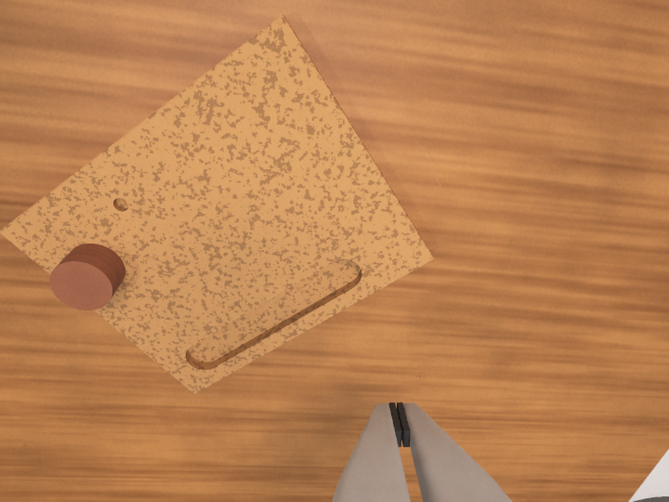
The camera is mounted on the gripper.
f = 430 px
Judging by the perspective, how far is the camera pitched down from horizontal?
around 61°
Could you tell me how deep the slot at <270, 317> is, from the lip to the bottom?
around 0.005 m
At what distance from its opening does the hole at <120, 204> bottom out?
around 0.003 m
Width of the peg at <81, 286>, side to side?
around 0.022 m
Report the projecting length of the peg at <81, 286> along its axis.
around 0.014 m
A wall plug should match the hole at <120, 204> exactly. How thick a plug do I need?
around 0.005 m
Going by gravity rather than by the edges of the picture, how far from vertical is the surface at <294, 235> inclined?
around 90°
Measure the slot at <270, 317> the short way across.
around 0.016 m
